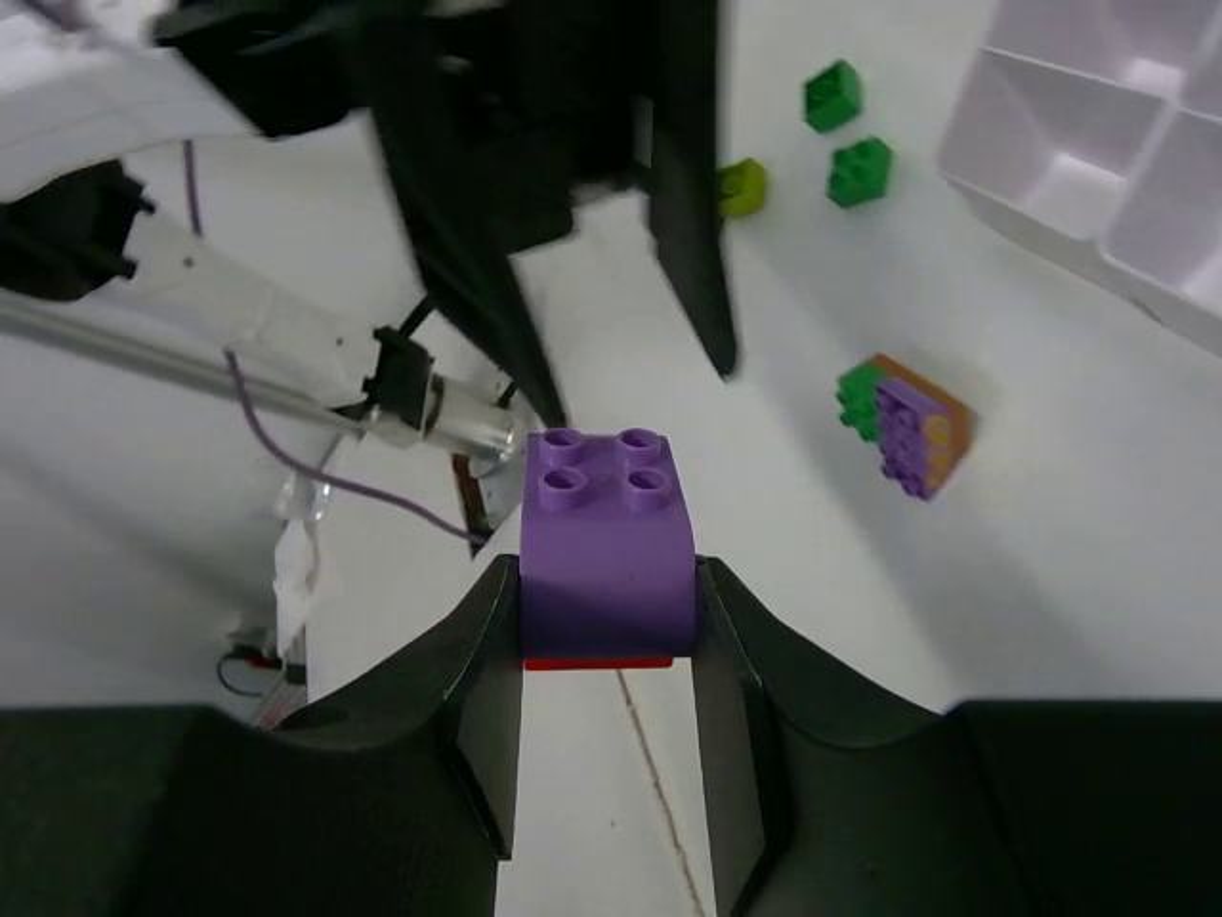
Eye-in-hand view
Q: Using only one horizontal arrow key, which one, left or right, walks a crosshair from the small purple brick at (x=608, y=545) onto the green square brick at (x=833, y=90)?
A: right
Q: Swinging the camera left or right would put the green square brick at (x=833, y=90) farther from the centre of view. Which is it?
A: left
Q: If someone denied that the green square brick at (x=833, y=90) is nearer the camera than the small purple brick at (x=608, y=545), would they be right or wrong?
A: right
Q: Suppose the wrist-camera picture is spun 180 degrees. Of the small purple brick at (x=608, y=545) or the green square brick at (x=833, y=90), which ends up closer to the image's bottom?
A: the green square brick
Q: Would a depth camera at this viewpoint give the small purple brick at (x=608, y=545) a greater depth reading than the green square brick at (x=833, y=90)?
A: no
